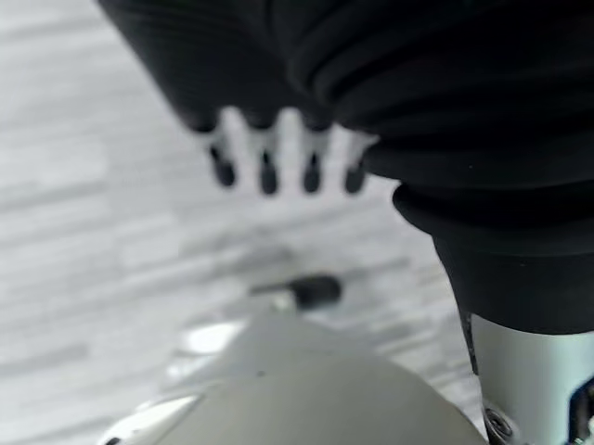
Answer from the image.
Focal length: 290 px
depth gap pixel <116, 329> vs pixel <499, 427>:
40.5 cm
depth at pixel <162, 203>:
55.7 cm
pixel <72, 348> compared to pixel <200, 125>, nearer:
pixel <200, 125>
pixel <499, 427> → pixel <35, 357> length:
67.2 cm
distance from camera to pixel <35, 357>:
49.7 cm
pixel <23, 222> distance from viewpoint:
52.6 cm
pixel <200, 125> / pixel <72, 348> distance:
58.1 cm
